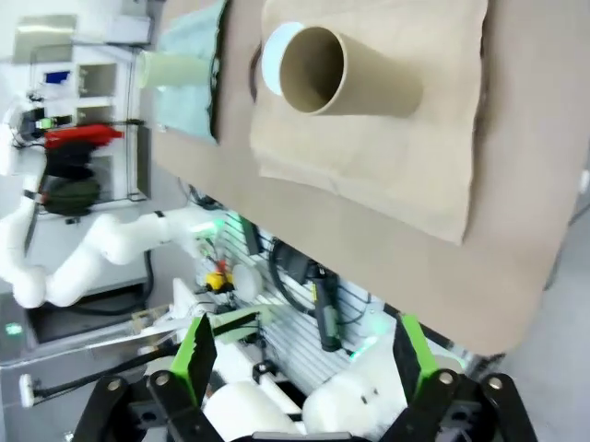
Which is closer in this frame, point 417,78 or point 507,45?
point 507,45

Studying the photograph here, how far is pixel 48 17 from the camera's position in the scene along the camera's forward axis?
2.621m

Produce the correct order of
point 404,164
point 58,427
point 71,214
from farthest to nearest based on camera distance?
1. point 71,214
2. point 58,427
3. point 404,164

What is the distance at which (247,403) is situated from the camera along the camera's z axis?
444mm

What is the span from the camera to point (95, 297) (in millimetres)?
4806

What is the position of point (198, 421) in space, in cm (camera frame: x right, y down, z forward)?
(-2.6, 5.1, 7.7)

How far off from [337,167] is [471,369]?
43.8cm

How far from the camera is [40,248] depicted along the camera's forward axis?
3.520 meters

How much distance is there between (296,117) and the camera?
0.524 m

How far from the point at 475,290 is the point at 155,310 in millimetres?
3830

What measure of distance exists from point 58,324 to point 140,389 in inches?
220.62

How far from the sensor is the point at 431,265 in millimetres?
404

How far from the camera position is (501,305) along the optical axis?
1.104 feet

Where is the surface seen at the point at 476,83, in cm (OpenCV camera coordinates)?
(19.7, -16.1, 30.4)

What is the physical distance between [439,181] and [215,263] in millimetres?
855

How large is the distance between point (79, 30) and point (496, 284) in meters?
4.686

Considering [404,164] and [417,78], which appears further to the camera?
[404,164]

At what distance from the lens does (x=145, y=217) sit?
988 millimetres

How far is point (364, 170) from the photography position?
0.439 meters

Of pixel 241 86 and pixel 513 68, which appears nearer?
pixel 513 68

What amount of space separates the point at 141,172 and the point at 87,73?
1.559m

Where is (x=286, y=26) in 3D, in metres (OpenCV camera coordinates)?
(-0.015, -0.305, 0.434)

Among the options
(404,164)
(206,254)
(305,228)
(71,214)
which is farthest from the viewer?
(71,214)
